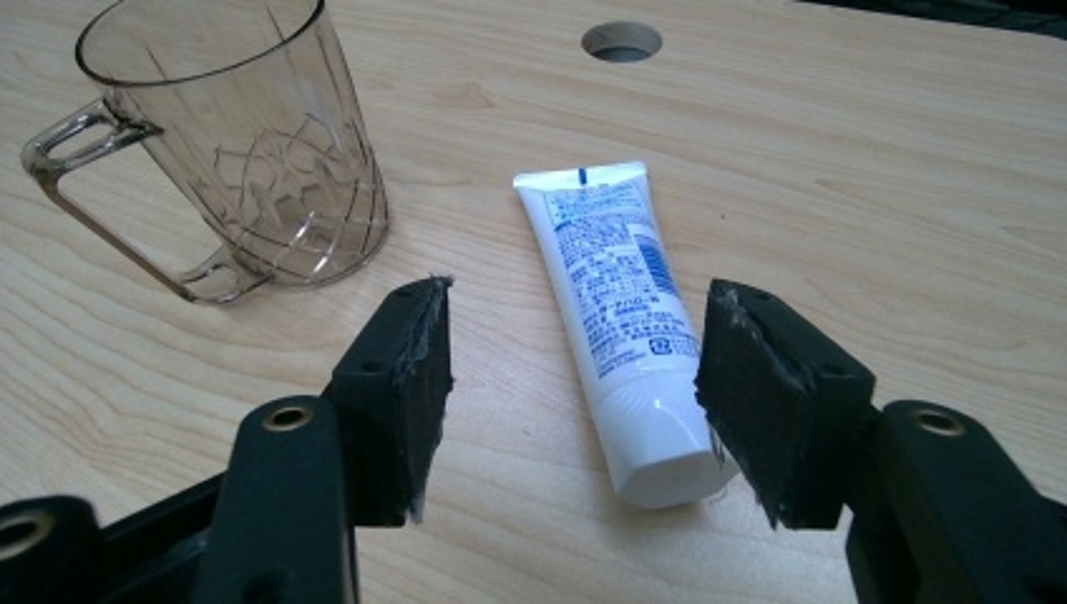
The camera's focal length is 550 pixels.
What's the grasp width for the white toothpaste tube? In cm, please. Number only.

3.8

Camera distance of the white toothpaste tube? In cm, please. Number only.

16.4

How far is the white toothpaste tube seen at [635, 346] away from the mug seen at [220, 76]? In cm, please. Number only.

14.2

